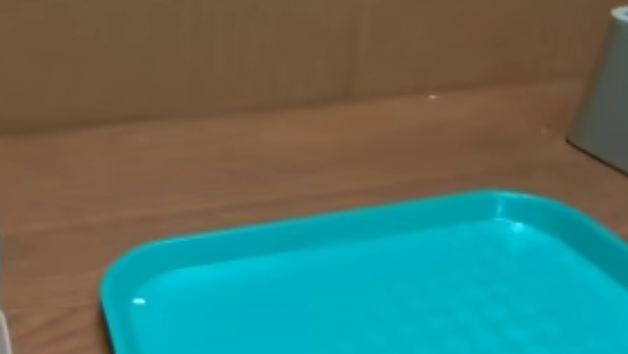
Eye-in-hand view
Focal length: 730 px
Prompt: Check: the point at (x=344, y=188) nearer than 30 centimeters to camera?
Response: Nope

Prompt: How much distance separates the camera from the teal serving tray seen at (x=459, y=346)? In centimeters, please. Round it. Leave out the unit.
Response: 38

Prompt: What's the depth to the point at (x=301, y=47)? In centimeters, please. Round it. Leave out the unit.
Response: 64

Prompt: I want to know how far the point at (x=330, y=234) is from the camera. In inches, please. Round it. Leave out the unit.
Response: 18

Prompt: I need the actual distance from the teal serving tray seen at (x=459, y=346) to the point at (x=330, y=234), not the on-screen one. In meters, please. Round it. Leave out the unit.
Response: 0.11

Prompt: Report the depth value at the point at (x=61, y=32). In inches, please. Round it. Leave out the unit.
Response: 22

